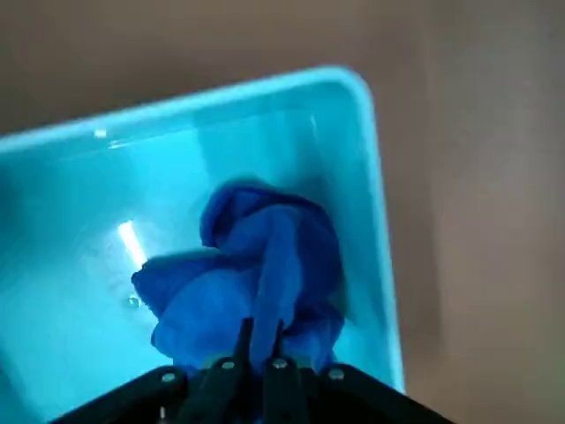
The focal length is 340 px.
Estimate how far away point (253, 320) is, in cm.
14.7
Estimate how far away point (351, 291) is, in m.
0.224
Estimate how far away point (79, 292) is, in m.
0.244
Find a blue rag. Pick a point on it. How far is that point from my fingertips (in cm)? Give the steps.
Where the fingertips would meet: pixel (264, 333), depth ≈ 15.6 cm
Blue rag: pixel (271, 271), depth ≈ 15.6 cm
Ahead = object depth - fingertip depth = 15.6 - 15.6 = 0.0 cm
Right of the fingertips ≈ 0.3 cm
Down from the fingertips ≈ -2.8 cm
Distance = √(ahead² + right² + down²) = √(0.0² + 0.3² + (-2.8)²) = 2.8 cm
